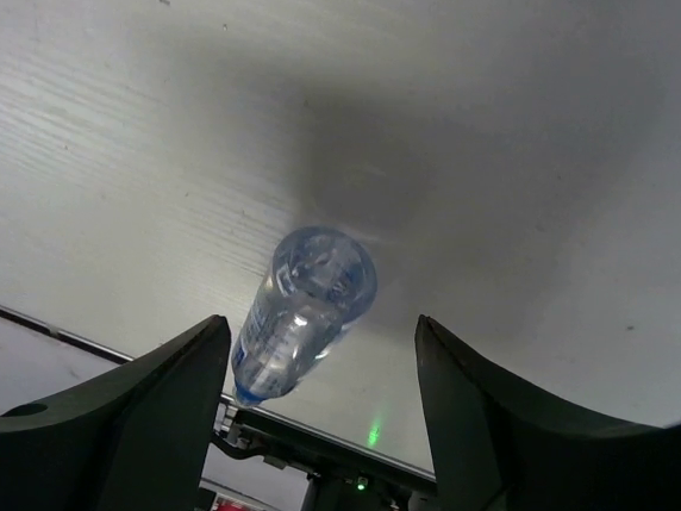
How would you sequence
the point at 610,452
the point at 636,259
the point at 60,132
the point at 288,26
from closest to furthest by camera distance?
1. the point at 610,452
2. the point at 288,26
3. the point at 636,259
4. the point at 60,132

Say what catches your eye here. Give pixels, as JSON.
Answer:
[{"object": "clear blue-tipped tube", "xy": [306, 297]}]

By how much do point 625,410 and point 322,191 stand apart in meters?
0.148

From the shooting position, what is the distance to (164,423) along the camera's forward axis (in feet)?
0.309

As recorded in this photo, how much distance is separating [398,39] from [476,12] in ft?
0.051

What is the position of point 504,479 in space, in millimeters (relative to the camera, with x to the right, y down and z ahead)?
(25, 34, 69)

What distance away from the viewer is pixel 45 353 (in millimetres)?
336

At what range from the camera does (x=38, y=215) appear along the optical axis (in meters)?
0.187

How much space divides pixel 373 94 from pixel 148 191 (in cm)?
8.8

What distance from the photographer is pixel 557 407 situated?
0.251ft

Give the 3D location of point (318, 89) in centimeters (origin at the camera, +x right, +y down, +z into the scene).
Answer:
(-0.5, -3.7, 10.7)

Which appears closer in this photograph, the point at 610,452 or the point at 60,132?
the point at 610,452

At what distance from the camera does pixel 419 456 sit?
0.295 m

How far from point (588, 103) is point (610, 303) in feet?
0.221

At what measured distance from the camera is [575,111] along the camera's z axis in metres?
0.093

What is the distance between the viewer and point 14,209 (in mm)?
189

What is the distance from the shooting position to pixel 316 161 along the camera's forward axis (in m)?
0.123

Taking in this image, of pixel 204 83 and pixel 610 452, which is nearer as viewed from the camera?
pixel 610 452
